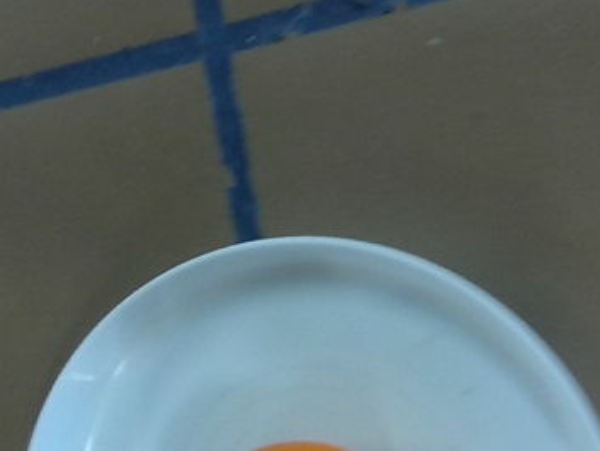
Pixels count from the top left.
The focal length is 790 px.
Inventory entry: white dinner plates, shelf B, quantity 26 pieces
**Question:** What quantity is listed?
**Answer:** 26 pieces

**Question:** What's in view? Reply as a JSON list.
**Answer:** ["white plate", "blue tape", "orange object"]

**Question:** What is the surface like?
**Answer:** It is a flat brownish surface marked with crossing strips of blue tape.

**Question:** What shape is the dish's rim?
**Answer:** Round

**Question:** depth from camera for the plate at pixel x=318, y=341
**Answer:** 25.3 cm

